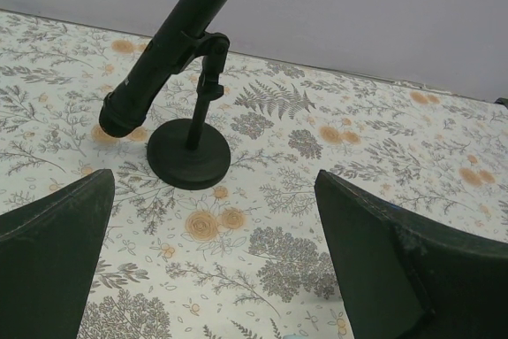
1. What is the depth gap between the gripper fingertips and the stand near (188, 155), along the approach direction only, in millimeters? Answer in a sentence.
In the gripper's forward direction, the gap from the tips to the stand near (188, 155) measures 192 millimeters.
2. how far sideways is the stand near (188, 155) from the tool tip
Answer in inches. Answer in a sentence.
For the fingers to line up with the stand near (188, 155), the hand should shift 1.5 inches left.
